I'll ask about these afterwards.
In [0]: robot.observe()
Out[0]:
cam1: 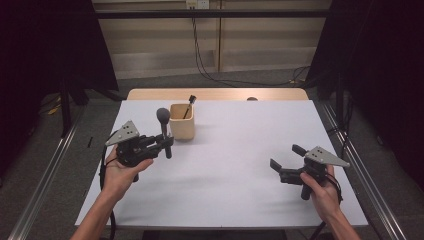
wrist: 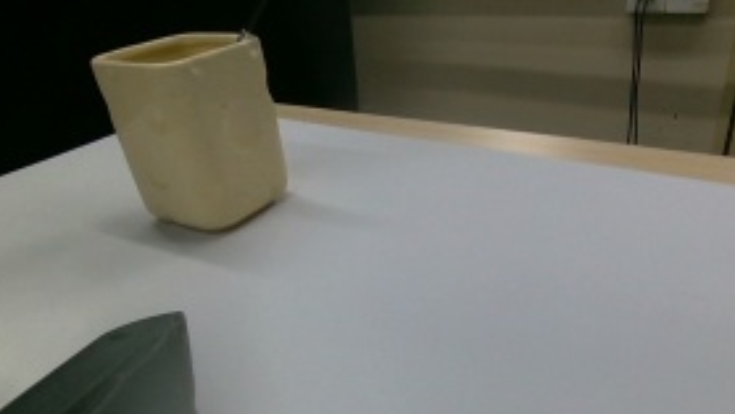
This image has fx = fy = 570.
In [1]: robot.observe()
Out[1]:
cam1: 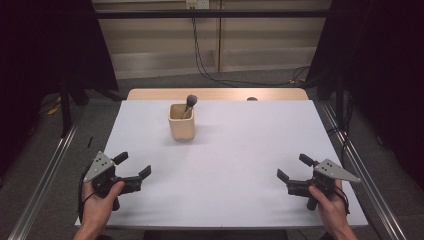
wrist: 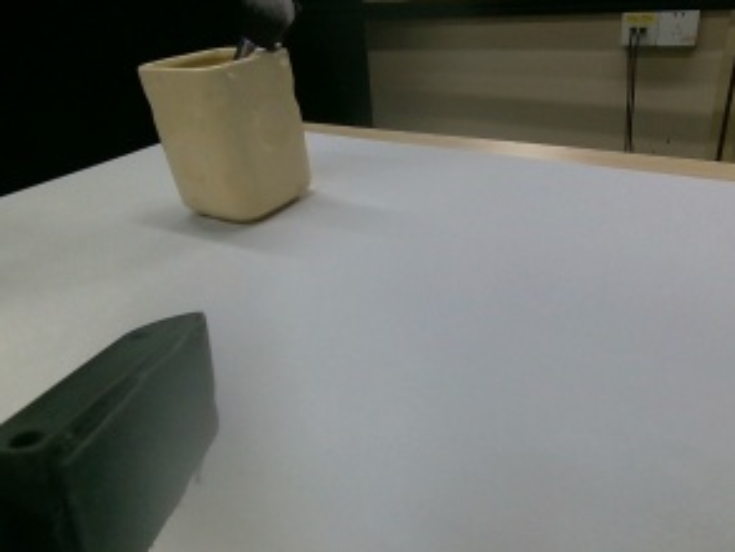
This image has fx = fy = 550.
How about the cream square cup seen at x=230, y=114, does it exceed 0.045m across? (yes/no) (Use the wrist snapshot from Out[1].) Yes.
